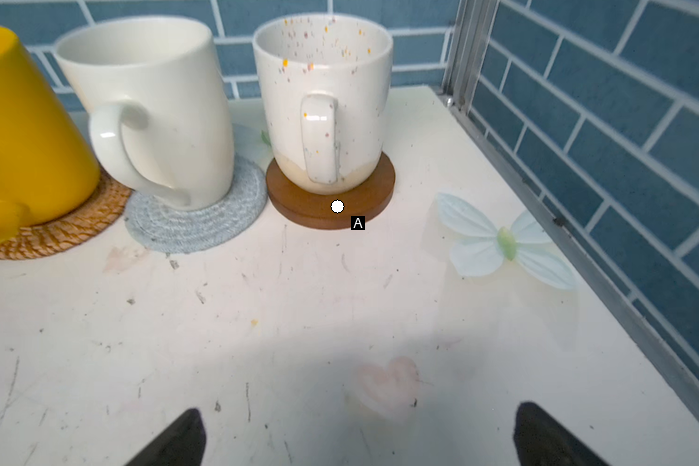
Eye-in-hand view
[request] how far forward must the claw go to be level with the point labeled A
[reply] 16.7 centimeters.
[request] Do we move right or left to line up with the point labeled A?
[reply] Left.
